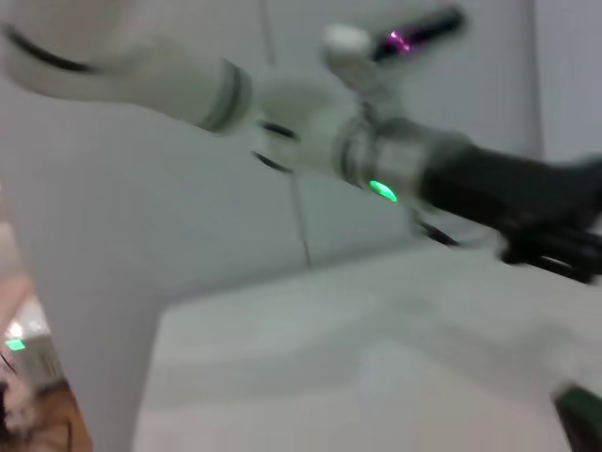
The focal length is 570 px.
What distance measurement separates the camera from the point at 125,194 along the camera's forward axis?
26.43 inches

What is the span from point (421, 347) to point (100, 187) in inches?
16.02

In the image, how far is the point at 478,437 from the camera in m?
0.388

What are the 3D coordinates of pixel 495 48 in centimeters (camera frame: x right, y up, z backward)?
(23.6, 22.5, -72.3)

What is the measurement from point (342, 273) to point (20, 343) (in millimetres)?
986

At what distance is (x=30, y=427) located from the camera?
1255 millimetres

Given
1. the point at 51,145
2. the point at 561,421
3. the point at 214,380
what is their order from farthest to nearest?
the point at 51,145 > the point at 214,380 > the point at 561,421

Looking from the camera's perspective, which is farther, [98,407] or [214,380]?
[98,407]

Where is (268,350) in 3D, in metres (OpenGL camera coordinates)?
(-0.037, -0.117, -0.542)

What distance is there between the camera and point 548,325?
48.9 cm

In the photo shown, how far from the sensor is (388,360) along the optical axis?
1.598 feet

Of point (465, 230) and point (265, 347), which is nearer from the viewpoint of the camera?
point (265, 347)

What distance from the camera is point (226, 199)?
698mm

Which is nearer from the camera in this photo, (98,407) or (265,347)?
(265,347)

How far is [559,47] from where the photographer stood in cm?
68.0

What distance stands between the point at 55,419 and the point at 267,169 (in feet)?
2.963

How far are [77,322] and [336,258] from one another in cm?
33.1

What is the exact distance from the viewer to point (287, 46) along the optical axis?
0.673 m

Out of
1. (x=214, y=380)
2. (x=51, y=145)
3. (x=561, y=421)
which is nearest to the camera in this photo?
(x=561, y=421)

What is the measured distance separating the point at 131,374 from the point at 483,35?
61.9 cm

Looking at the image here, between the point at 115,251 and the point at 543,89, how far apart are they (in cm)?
56.7

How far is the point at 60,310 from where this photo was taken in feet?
2.278

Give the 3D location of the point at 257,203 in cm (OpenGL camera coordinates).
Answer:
(-6.2, 2.9, -70.8)
